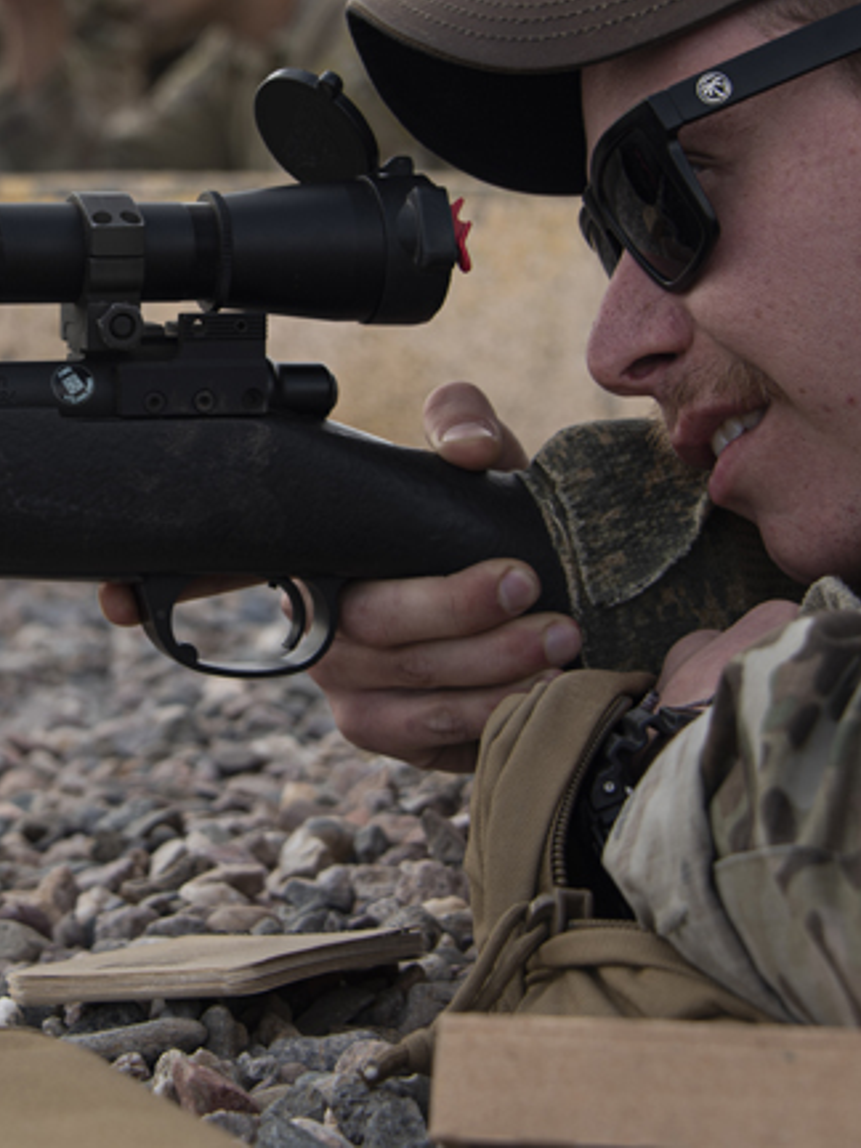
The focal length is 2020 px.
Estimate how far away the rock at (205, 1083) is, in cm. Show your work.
Edge pixels: (159, 1058), (258, 1113)
Actual size ~ 10.3 cm
Apparent size = sqrt((258 - 159)**2 + (1113 - 1058)**2) = 113 px
Distance = focal length * actual size / apparent size = 2020 * 10.3 / 113 = 184.1 cm
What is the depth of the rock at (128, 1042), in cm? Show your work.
Edge pixels: (83, 1048), (204, 1025)
Actual size ~ 12.2 cm
Apparent size = sqrt((204 - 83)**2 + (1048 - 1025)**2) = 123 px
Distance = focal length * actual size / apparent size = 2020 * 12.2 / 123 = 200.4 cm
